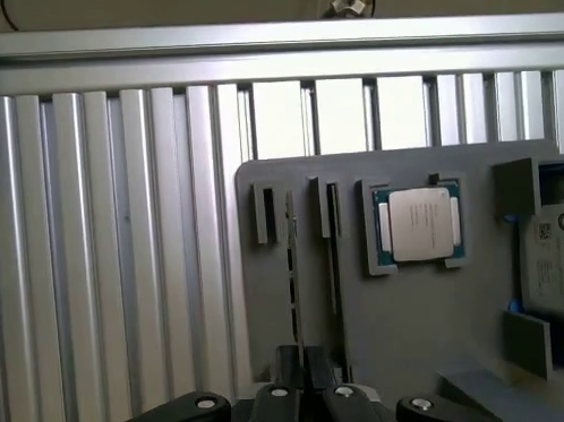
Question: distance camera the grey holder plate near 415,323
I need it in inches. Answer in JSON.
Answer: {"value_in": 11}

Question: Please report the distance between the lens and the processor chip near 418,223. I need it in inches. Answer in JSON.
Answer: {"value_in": 10}

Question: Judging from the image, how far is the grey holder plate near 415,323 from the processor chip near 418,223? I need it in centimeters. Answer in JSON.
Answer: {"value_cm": 6}

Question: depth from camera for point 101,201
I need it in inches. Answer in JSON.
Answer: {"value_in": 10}

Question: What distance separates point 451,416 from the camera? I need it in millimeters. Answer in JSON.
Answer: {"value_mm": 96}

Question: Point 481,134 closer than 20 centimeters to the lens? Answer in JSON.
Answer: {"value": false}

